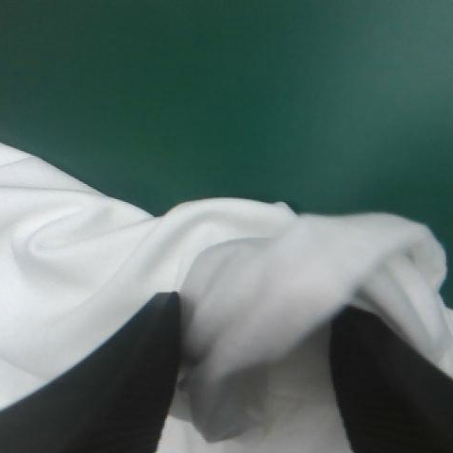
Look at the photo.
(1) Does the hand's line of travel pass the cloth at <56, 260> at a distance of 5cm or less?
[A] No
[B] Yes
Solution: A
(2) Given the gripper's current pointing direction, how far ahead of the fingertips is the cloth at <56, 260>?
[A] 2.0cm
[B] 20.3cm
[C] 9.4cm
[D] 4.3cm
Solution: D
